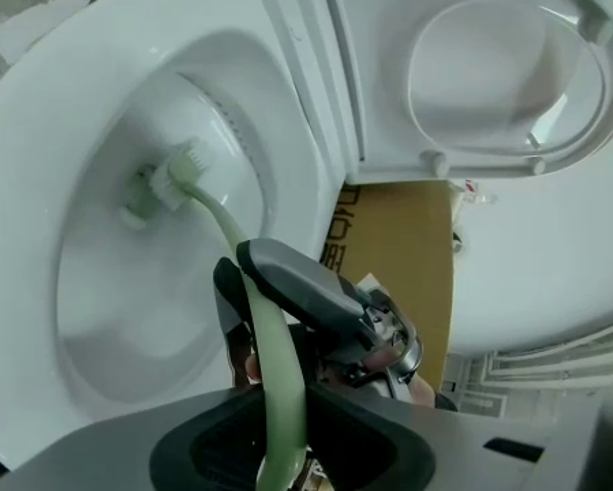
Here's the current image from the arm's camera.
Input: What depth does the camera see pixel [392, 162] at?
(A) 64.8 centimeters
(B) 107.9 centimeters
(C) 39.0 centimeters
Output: (C)
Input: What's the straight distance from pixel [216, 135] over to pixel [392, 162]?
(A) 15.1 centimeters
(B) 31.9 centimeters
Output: (B)
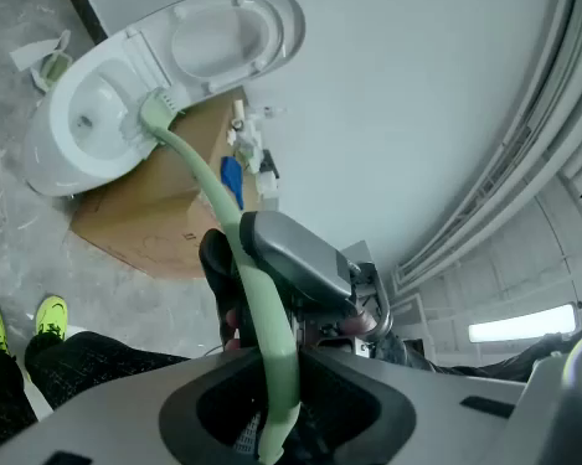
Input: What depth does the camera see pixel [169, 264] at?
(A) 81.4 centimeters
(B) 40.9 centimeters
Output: (A)
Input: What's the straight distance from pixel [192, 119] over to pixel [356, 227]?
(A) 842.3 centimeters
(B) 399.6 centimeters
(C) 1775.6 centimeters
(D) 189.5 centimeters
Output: (D)
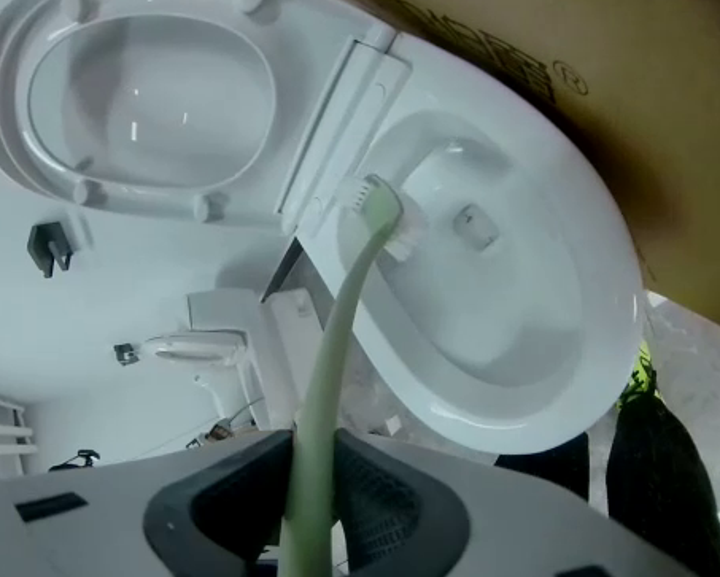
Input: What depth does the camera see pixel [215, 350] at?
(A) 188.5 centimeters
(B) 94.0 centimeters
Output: (B)
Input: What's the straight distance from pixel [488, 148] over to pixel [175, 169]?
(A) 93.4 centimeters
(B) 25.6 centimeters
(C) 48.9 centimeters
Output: (C)
